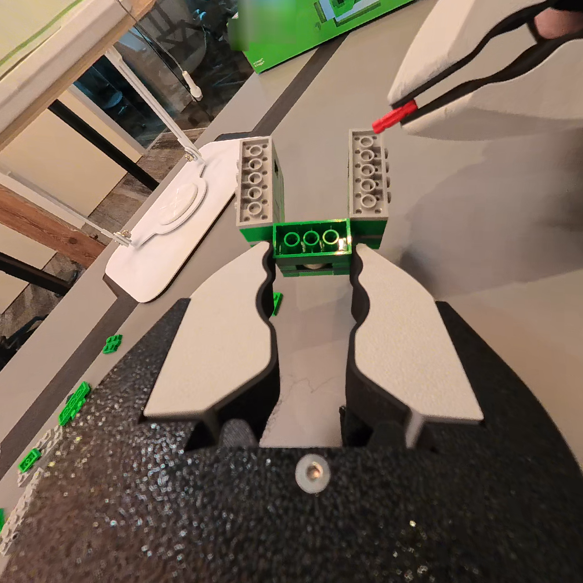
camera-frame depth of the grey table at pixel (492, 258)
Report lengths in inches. That's 5.5 in.
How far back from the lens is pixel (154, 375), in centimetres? 7.4 cm.
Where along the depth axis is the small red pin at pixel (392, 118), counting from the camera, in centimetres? Close to 9.4 cm.
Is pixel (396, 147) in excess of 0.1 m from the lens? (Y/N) Y.
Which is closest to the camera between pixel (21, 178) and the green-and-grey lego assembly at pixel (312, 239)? The green-and-grey lego assembly at pixel (312, 239) is nearer the lens.
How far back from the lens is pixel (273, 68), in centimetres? Roughly 44.5 cm.
